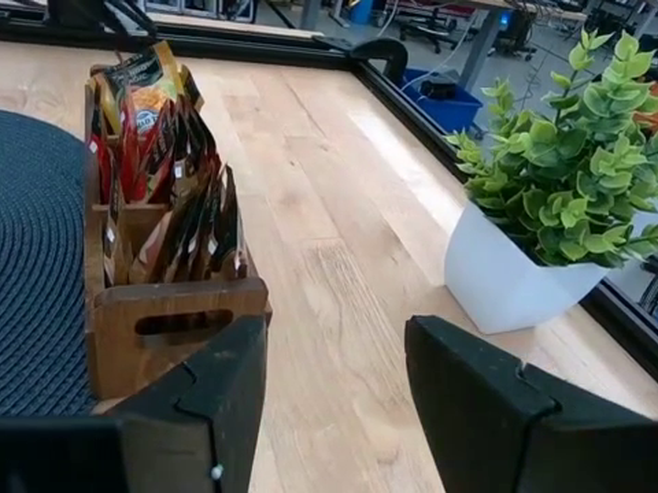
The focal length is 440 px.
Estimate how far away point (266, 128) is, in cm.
44.7
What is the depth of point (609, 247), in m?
0.199
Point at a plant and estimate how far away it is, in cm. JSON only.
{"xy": [579, 170], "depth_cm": 21.0}
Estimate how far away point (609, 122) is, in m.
0.199
